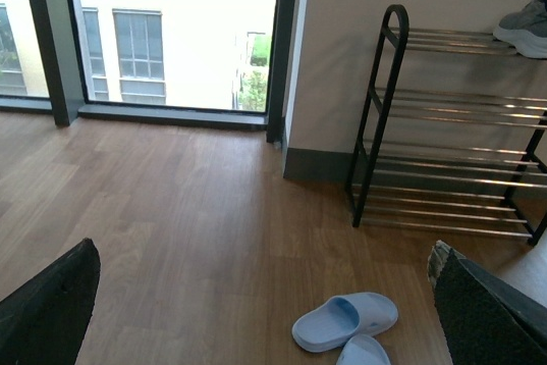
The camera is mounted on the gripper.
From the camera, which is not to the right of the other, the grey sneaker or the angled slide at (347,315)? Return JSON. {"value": "the angled slide"}
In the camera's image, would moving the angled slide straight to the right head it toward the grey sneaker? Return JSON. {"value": "yes"}
